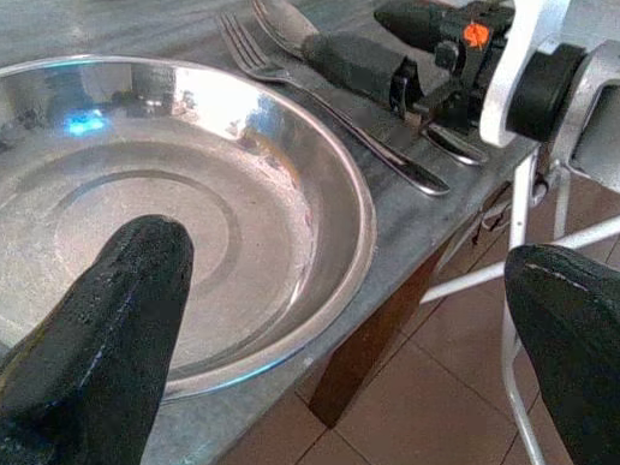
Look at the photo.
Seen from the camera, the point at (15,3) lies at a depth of 29.1 cm.
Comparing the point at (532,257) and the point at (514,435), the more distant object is the point at (514,435).
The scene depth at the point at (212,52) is 29.6 cm.
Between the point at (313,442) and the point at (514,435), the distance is 42.2 cm.
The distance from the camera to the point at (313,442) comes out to 86.9 cm.
